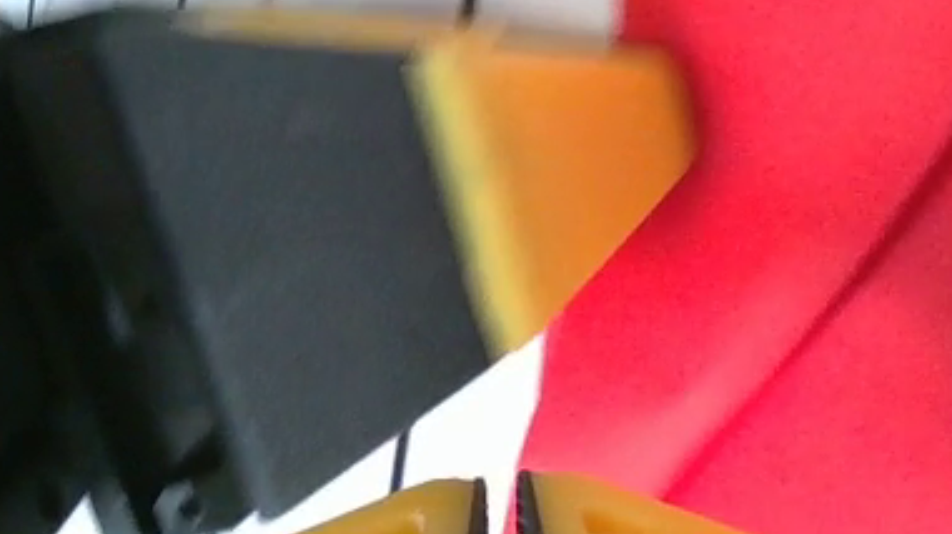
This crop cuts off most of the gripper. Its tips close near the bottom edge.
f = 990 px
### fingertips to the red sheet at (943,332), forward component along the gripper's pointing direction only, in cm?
2.2 centimeters.

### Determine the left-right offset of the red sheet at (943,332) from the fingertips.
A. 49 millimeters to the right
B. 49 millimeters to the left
A

